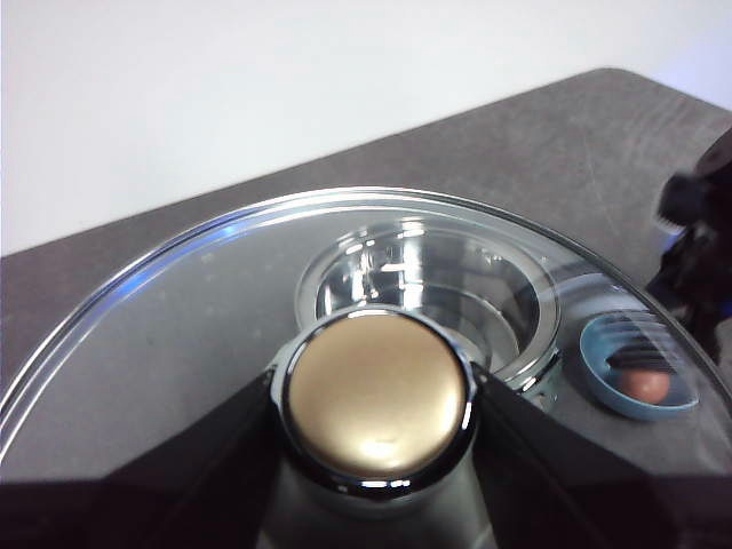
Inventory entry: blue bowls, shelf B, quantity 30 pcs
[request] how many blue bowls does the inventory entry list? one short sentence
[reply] The entry lists 30 pcs.
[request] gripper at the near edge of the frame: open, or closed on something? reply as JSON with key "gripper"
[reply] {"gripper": "closed"}
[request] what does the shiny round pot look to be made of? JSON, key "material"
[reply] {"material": "metal"}
[request] Is the brownish egg seen at column 649, row 387 further away from the camera than the grey worktop seen at column 549, row 137? Format: JSON
[reply] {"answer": false}
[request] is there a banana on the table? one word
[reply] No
[request] Give the depth of pixel column 395, row 17 relative to the camera. Answer in inches. Format: JSON
[reply] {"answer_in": 33}
[request] Distance of the blue plate seen at column 606, row 389 from the lens, in inches? Format: JSON
[reply] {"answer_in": 19}
